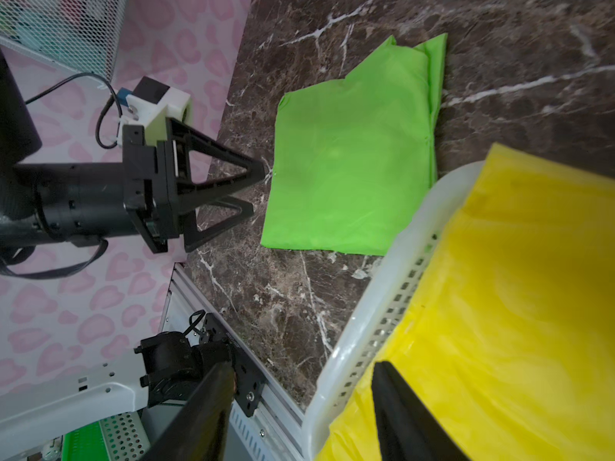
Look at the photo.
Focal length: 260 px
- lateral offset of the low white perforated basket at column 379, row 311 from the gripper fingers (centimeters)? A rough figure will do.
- 6 centimeters right
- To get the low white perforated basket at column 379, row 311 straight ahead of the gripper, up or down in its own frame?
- down
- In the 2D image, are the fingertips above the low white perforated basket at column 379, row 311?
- no
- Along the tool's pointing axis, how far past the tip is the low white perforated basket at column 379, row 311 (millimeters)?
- 87 millimeters
